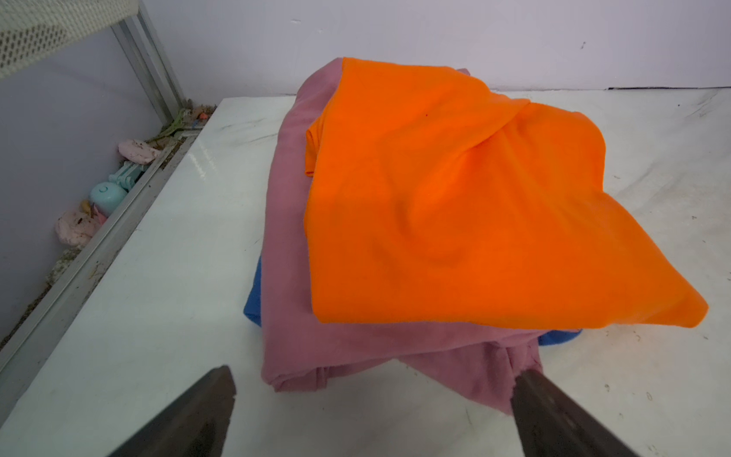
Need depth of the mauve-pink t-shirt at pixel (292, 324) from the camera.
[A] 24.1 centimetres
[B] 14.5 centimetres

[B] 14.5 centimetres

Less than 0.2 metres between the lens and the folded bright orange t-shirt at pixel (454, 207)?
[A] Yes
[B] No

[A] Yes

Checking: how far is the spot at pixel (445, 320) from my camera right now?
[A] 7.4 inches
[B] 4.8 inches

[B] 4.8 inches

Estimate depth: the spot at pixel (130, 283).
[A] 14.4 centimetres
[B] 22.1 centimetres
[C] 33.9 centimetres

[B] 22.1 centimetres

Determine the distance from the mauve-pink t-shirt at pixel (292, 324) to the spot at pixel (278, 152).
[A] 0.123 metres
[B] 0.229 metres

[A] 0.123 metres

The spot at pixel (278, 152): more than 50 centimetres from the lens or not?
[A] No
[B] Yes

[A] No

